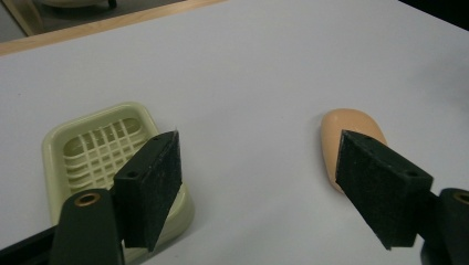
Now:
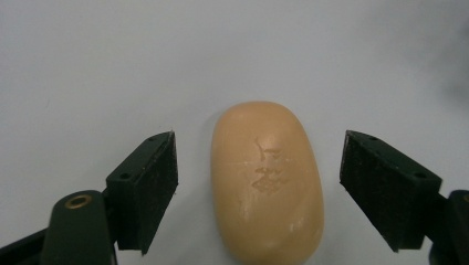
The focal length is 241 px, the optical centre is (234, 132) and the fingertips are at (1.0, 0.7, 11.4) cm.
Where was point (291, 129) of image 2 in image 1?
[370, 124]
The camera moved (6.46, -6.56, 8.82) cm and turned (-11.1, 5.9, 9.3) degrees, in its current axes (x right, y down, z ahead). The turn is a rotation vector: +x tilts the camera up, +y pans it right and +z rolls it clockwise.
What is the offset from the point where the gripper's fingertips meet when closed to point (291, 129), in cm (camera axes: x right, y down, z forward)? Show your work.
In image 1: (370, 124)
Lens distortion: small
Without the rotation = (370, 124) rotated by (11.1, -5.9, -9.3) degrees = (336, 58)
Disparity in y = 58 - 129 = -71 px
Pixels from centre = 58 - 132 = -74 px
Depth = (focal length × move down - pixels from centre × move ahead) / disparity = (241 × (-6.56) - (-74) × 8.82) / (-71) = (-1580.96 - (-652.68)) / (-71) = -928.28 / (-71) = 13.1 cm
Right of the camera = (x - centre x) × depth / focal length = (291 - 234) × 13.1 / 241 = 3.1 cm
Down from the camera = (y - centre y) × depth / focal length = (129 - 132) × 13.1 / 241 = -0.2 cm
From the fingertips = (right, down, depth) - fingertips = (3.1, -0.2, 13.1) - (1.0, 0.7, 11.4) = (2.1, -0.9, 1.7) cm
Between the fingers? no
